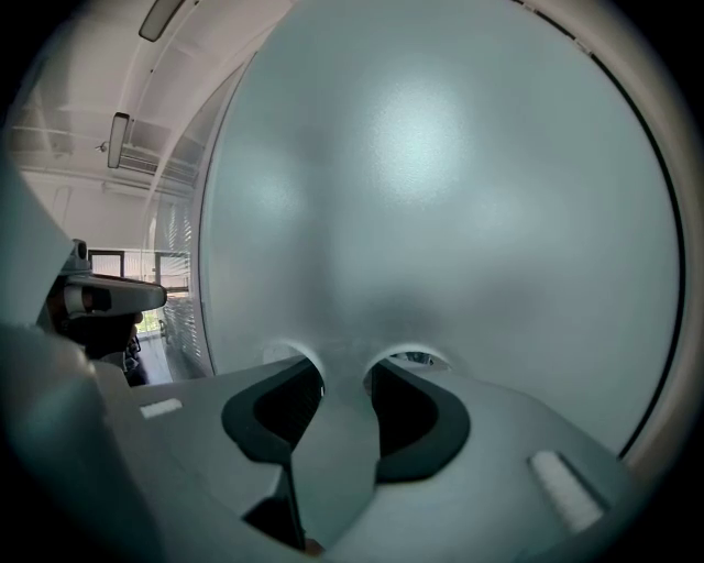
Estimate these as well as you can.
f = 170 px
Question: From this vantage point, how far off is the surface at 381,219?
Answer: Around 8.5 in.

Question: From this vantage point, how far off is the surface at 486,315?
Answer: Around 6.6 in.

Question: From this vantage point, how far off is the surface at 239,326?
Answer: Around 12.6 in.

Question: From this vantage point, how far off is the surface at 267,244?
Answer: Around 11.1 in.

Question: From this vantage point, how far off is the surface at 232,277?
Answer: Around 12.9 in.

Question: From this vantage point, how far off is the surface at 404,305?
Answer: Around 8.0 in.

